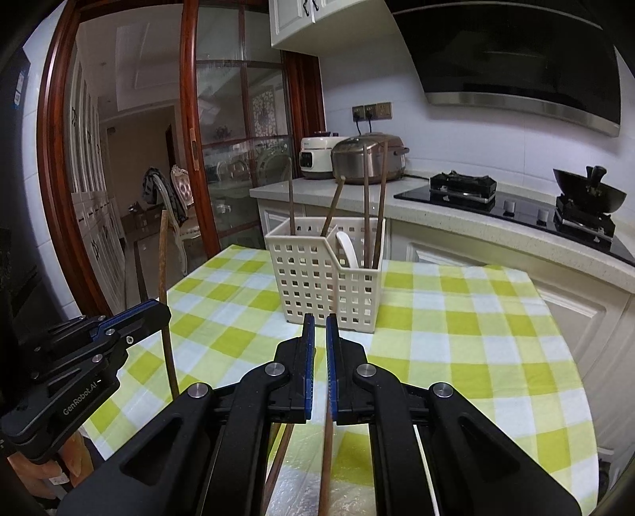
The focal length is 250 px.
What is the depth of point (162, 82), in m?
2.73
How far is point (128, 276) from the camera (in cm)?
233.4
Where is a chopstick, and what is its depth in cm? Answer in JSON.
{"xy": [166, 339], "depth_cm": 14.3}
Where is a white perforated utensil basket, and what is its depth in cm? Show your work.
Pixel: (314, 278)
Edges: (274, 269), (381, 275)
Apparent span = sqrt((381 - 274)**2 + (275 - 269)**2) = 107 px
Physical span ~ 14.4 cm
Distance = focal length * physical span / apparent span = 250 * 14.4 / 107 = 33.6 cm
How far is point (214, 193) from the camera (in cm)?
119.3
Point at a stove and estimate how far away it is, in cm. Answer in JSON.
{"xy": [455, 190], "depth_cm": 68.3}
